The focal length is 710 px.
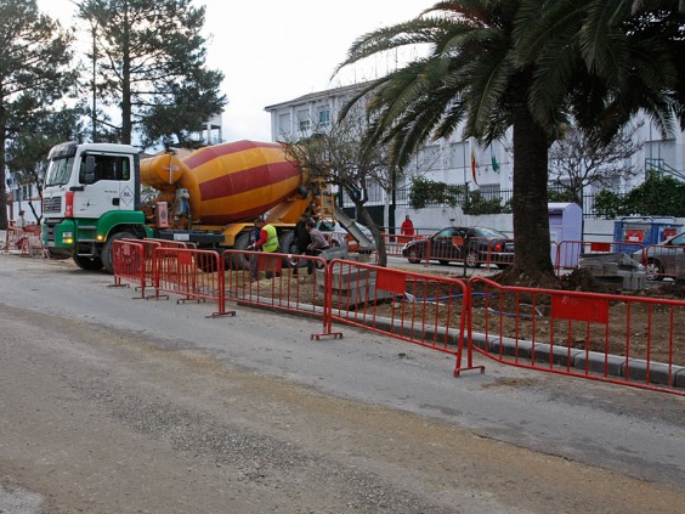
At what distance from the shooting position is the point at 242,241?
65.5 feet

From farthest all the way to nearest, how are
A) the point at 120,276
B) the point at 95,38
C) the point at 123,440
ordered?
the point at 95,38, the point at 120,276, the point at 123,440

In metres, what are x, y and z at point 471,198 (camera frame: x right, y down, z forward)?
(6.41, -2.90, 35.90)

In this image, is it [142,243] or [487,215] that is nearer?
[142,243]

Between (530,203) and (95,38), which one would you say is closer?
(530,203)

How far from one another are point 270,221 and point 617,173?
21.9 m

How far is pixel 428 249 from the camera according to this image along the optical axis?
2477 centimetres

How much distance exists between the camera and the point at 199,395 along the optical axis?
6789mm

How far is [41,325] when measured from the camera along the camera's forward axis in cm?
1046

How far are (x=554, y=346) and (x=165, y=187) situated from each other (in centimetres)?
1353

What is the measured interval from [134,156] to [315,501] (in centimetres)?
1619

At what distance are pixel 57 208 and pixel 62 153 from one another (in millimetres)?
1473

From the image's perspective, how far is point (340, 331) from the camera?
421 inches

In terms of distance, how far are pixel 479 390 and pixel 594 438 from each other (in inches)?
64.2

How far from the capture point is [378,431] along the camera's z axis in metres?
5.83

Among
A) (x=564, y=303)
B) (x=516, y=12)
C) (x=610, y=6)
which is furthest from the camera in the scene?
(x=516, y=12)

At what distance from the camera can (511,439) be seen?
580 cm

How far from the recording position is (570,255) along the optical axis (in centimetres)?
2275

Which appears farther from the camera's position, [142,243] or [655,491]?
[142,243]

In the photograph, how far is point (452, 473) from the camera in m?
4.96

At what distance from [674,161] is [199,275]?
35.2 metres

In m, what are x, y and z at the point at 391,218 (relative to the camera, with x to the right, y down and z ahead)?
(2.65, -2.11, 38.90)

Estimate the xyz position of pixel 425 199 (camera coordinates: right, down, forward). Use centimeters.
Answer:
(431, -297, 3740)
